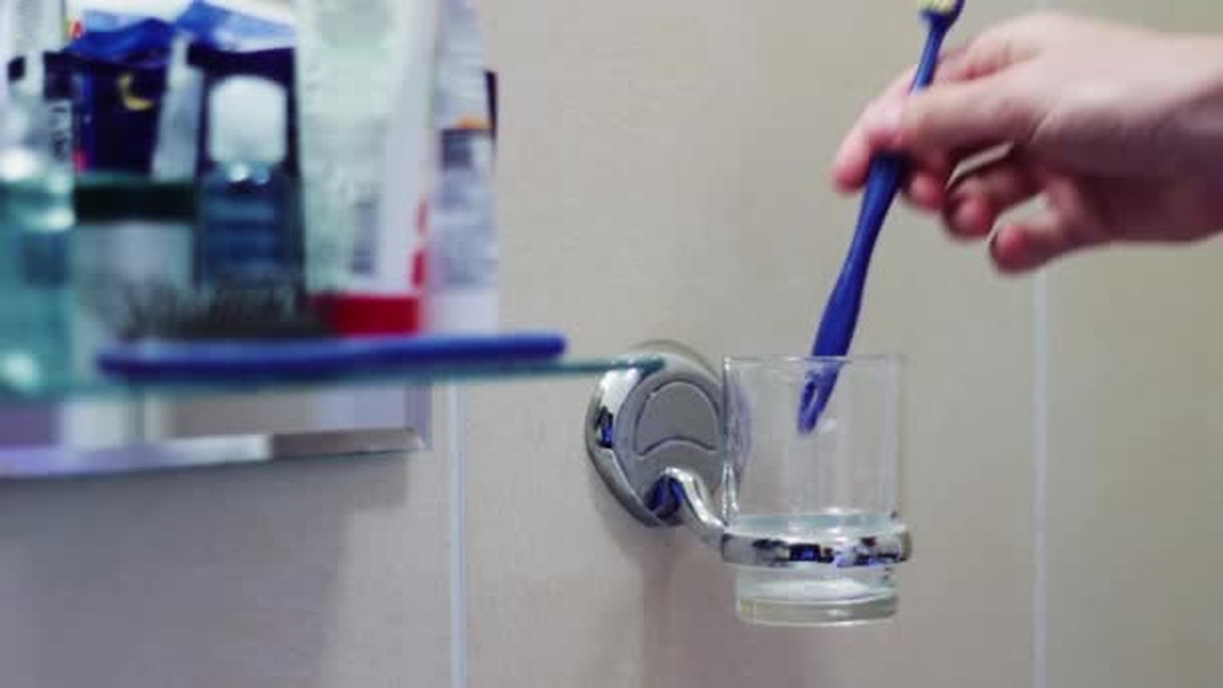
Question: Verify: width of the blue bottle located at x=248, y=194 > 1 centimeter? Yes or no?
Answer: Yes.

Question: Compute the depth of the clear glass tumbler located at x=813, y=491 in camera coordinates. Answer in a sentence.
Answer: The clear glass tumbler located at x=813, y=491 sits about 90.3 centimeters away.

Question: From this photo, how wide is the clear glass tumbler located at x=813, y=491? Tell me briefly.
Answer: Just about 7.1 centimeters.

Question: Compare the bottle cap located at x=131, y=200 with the toothbrush handle located at x=859, y=256 and say which is bigger. Tell me briefly.
Answer: The toothbrush handle, at its longest.

Question: Looking at this photo, what's the depth of the bottle cap located at x=131, y=200? Tell me briefly.
Answer: Somewhere near 66.2 centimeters.

